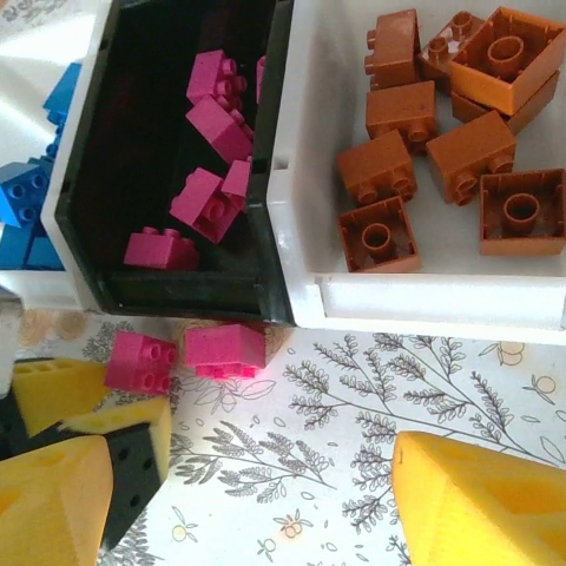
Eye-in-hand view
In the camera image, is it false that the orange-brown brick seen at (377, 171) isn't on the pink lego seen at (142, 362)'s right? yes
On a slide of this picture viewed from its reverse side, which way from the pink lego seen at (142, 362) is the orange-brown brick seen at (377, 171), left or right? left
